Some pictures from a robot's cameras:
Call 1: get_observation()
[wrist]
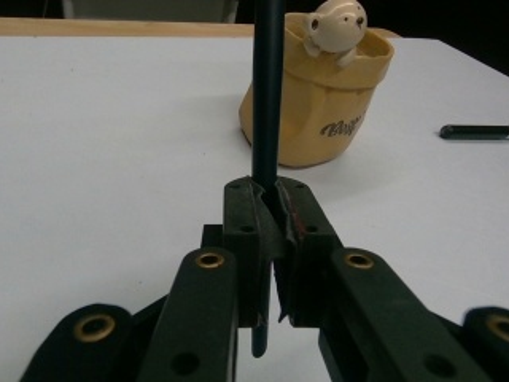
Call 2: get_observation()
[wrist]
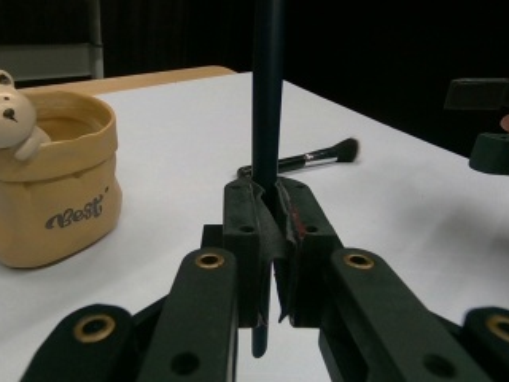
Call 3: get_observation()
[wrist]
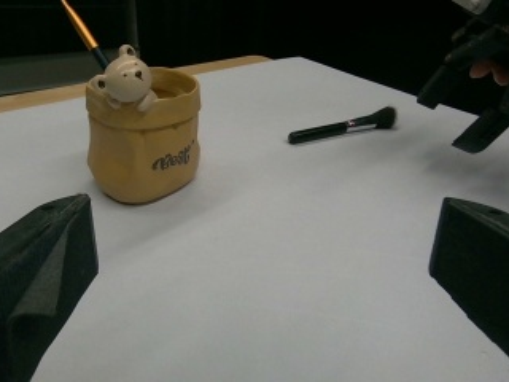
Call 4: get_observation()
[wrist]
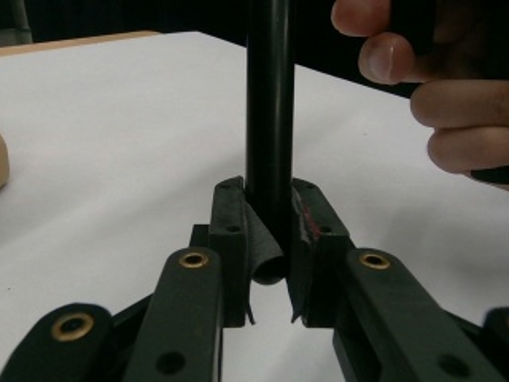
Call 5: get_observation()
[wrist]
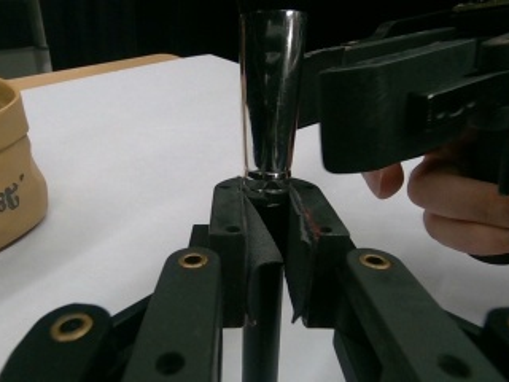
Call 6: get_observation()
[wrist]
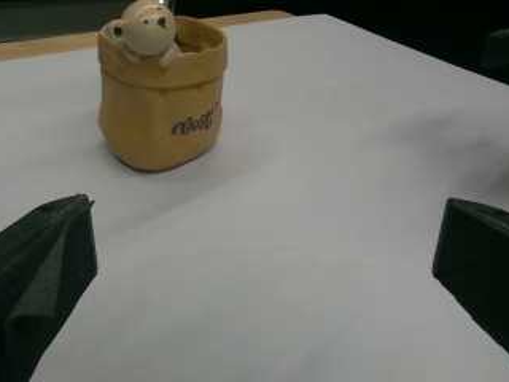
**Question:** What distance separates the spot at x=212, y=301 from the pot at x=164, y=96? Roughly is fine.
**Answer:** Best guess: 11 centimetres.

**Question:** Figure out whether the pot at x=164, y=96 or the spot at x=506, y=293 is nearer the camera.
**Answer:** The spot at x=506, y=293 is nearer.

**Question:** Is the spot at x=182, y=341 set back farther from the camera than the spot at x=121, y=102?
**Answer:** No

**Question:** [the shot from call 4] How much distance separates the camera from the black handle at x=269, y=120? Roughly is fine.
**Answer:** 8 centimetres from the camera.

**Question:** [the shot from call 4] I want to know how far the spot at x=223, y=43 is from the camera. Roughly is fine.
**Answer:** Depth: 52 centimetres.

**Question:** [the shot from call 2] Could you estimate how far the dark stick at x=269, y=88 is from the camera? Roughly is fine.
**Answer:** The dark stick at x=269, y=88 sits about 8 centimetres away.

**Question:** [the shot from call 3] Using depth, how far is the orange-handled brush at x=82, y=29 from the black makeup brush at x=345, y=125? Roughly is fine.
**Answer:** About 27 centimetres.

